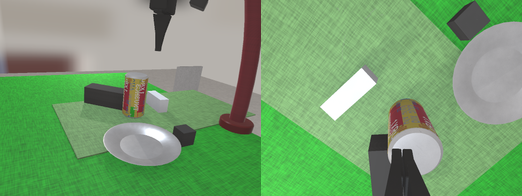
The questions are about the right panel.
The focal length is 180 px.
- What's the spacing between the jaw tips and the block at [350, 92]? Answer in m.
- around 0.16 m
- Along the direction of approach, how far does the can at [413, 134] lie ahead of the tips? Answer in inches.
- around 3 in
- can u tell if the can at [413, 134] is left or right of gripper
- right
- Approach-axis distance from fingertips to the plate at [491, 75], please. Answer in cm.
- around 19 cm
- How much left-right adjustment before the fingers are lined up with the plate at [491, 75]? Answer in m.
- right: 0.16 m
